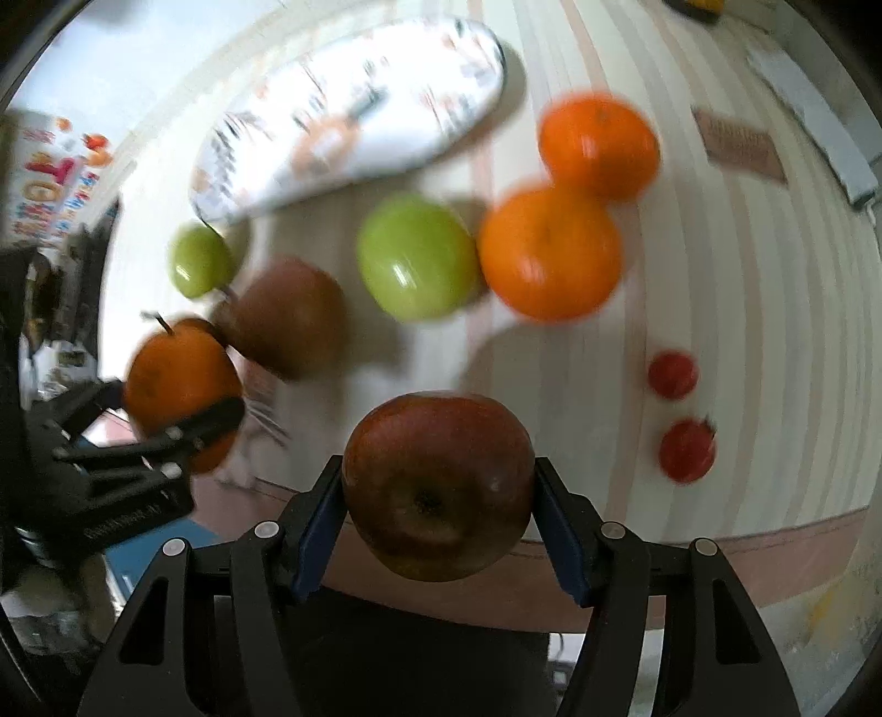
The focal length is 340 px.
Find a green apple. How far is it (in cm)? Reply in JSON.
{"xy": [418, 257], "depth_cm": 12.5}
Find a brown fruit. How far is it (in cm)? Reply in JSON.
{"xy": [436, 469], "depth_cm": 8.5}
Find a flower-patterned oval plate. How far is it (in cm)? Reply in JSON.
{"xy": [381, 100], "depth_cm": 17.1}
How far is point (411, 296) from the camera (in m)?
0.131
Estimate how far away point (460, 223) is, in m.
0.134
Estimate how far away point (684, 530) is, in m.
0.128
